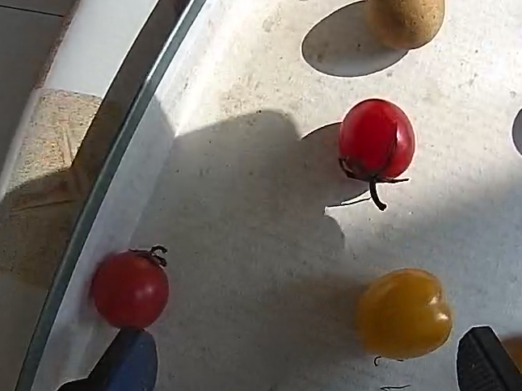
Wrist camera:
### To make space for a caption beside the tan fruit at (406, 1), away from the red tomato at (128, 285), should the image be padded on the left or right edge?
right

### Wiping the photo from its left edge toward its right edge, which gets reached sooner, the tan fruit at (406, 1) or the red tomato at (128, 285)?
the red tomato

